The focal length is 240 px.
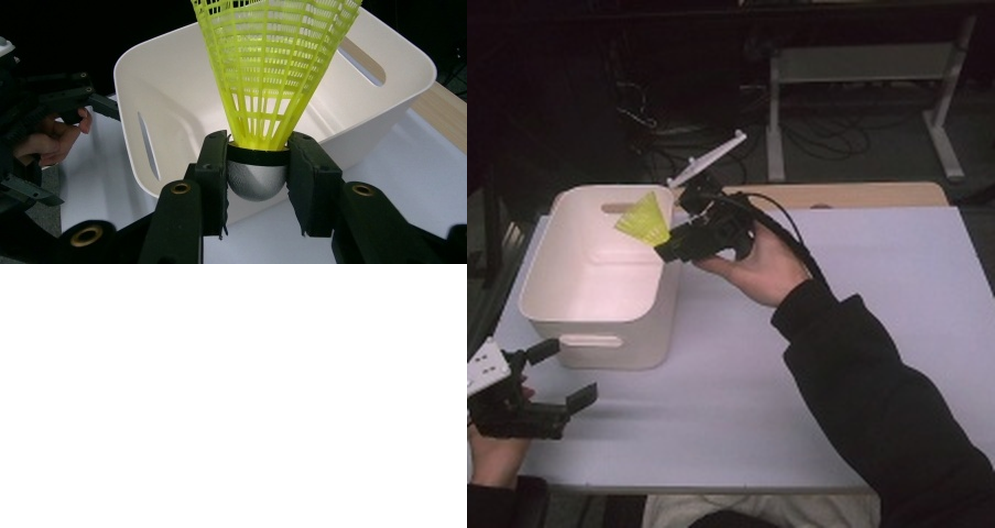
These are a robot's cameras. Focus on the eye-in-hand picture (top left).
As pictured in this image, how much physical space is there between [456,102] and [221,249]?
414mm

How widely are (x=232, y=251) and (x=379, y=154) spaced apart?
0.225 meters

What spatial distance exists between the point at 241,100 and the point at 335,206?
0.046 m

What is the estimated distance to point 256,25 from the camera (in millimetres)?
73

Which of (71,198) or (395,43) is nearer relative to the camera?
(395,43)

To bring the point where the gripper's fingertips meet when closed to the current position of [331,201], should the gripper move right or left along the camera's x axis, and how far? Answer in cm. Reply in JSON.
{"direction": "right", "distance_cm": 2.1}

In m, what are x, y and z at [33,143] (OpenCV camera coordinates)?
(-0.202, 0.012, 0.240)

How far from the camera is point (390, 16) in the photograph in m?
1.123

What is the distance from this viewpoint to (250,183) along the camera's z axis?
9.0 centimetres

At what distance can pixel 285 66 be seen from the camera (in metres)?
0.077

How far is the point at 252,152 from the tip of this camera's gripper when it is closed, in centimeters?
2.5

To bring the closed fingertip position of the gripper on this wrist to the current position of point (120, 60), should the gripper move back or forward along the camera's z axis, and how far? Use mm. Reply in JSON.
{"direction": "forward", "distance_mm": 125}

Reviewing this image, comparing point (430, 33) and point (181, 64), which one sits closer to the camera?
point (181, 64)

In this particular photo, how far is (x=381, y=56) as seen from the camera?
0.244m

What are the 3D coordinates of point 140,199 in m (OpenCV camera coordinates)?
(-0.122, 0.090, 0.315)

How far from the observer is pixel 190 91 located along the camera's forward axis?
0.324 metres

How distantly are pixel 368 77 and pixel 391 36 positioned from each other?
166 millimetres

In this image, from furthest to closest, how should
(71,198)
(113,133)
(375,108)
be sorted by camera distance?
(113,133), (71,198), (375,108)

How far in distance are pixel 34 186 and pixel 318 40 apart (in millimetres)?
227

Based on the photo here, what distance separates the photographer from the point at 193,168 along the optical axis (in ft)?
0.274

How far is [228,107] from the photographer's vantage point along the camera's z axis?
0.292ft

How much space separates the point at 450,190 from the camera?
281mm

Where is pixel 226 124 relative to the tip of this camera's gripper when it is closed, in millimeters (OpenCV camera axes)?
(-19, -17, 248)

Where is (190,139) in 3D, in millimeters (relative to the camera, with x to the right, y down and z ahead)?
(-63, 11, 352)

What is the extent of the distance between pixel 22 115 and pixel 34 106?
1.3cm

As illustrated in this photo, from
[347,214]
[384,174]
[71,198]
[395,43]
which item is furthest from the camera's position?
[71,198]

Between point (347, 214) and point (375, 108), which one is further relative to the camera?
point (375, 108)
